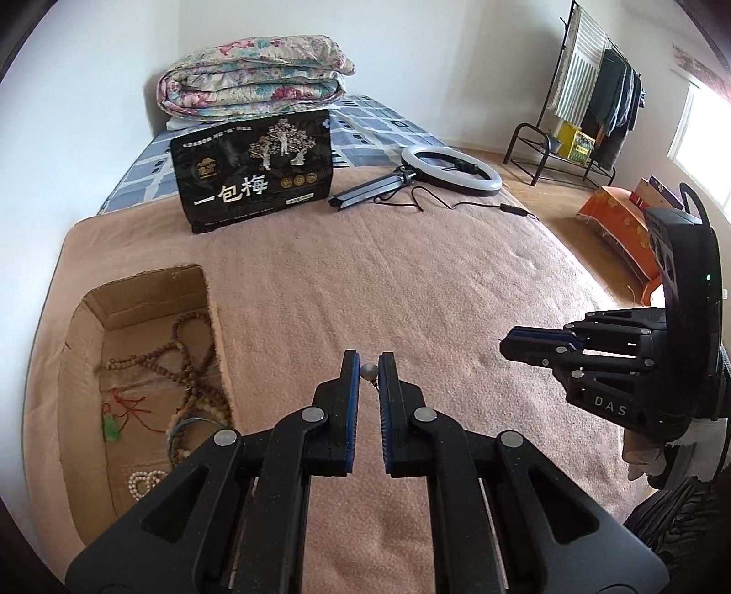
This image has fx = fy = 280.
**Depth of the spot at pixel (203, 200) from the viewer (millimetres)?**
About 331 millimetres.

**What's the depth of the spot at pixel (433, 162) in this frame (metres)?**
Roughly 0.676 metres from the viewpoint.

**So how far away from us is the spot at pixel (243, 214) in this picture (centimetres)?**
Close to 38.4 centimetres.

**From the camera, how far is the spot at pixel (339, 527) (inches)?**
It's roughly 6.4 inches from the lens.

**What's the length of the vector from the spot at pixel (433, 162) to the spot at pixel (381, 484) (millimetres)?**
My estimate is 708 millimetres.

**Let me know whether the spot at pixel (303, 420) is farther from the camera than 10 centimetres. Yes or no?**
no

